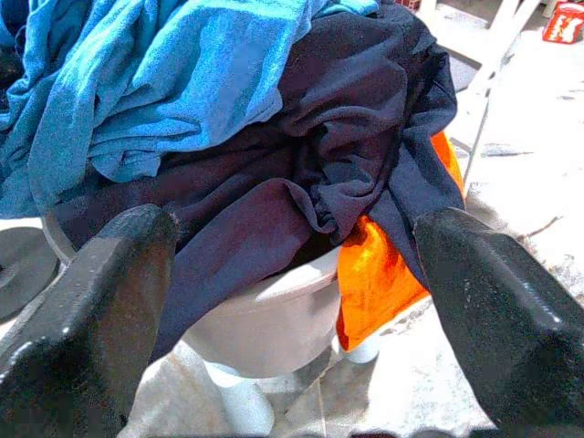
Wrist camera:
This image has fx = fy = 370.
Input: Which is nearer in depth, point <250, 206> or point <440, 378>? Reply in plain English.
Output: Point <250, 206> is the nearer one.
Input: Does point <347, 175> or point <567, 210> sit farther from the camera? Reply in plain English.
Output: Farther: point <567, 210>
Input: Distance to point <431, 60> exceeds distance to point <187, 97> by how much? Reply in plain English.
Output: Depth difference is 0.040 m.
Input: How far apart, point to point, are point <440, 378> and point <145, 150>? Reply in plain English.
Output: Best guess: 0.726 m.
Input: camera to point <145, 150> distance pls
Reply in plain English.
Output: Point <145, 150> sits about 0.199 m away.
Input: Estimate the true distance between point <187, 97> and point <431, 60>. Reply in plain English.
Output: It comes to 0.146 m.
